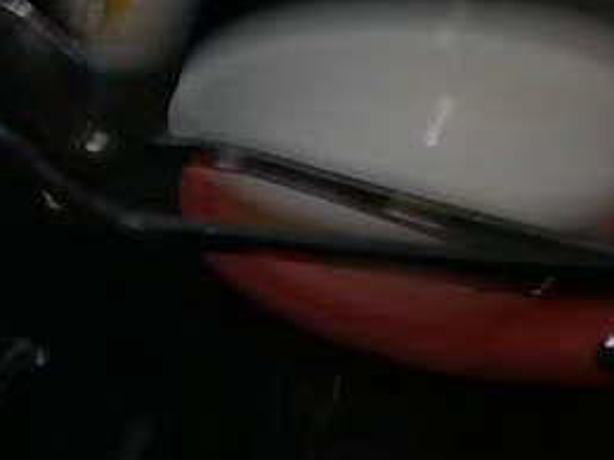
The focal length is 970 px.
What's the 3D distance pixel (204, 444) to pixel (187, 281), in inches? Number only.
2.8

Would you say pixel (187, 281) lies more than 16 inches from where the camera is? (Y/N)
N.

Which lies at the greater depth: pixel (327, 430) or pixel (145, 62)?
pixel (145, 62)

